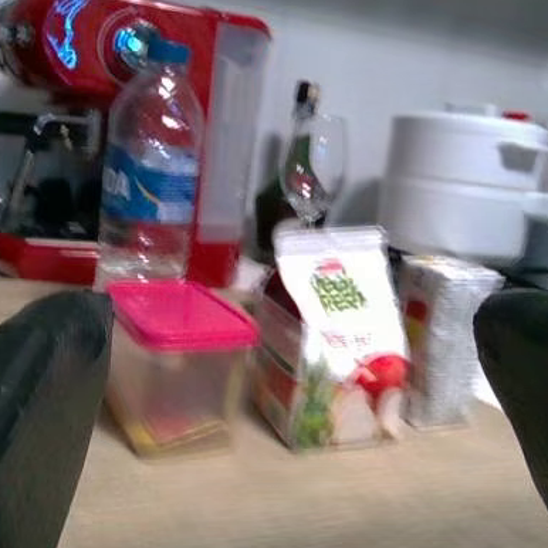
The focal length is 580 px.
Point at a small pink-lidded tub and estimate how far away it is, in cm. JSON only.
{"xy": [183, 341], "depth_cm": 25.3}
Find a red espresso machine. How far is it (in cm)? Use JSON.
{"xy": [70, 41], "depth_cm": 48.1}
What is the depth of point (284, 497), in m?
0.255
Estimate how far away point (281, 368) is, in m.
0.296
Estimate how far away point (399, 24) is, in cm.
81.4
